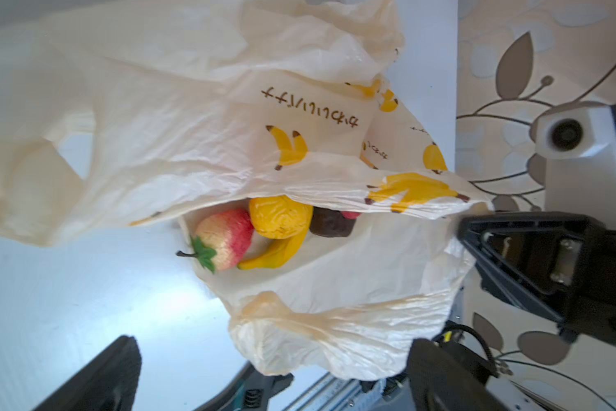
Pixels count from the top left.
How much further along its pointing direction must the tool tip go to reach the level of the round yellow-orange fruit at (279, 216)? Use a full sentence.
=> The gripper's remaining advance to be level with the round yellow-orange fruit at (279, 216) is 17.3 cm.
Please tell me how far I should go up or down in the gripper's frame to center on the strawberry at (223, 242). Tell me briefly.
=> Move 6.3 cm down.
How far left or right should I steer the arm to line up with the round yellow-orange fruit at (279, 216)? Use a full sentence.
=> In the left-right direction, the round yellow-orange fruit at (279, 216) is displaced from the claw by 0.4 cm to the right.
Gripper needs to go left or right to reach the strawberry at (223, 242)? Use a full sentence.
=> In this image, the strawberry at (223, 242) sits on the gripper's left.
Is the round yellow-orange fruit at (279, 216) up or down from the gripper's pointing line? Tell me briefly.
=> Move down.
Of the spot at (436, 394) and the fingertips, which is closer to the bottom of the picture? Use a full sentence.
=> The spot at (436, 394) is closer to the bottom edge than the fingertips.
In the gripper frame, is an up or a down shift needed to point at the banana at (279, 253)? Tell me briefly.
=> You'd move down.
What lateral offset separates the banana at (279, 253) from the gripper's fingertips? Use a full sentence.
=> The sideways correction needed to align the end effector with the banana at (279, 253) is 0.5 cm to the right.
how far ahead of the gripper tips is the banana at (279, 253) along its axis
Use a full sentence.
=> Along the tool axis, the banana at (279, 253) sits beyond the tool tip by 19.3 cm.
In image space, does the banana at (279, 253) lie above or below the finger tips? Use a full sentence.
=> The banana at (279, 253) appears above the finger tips in the picture.
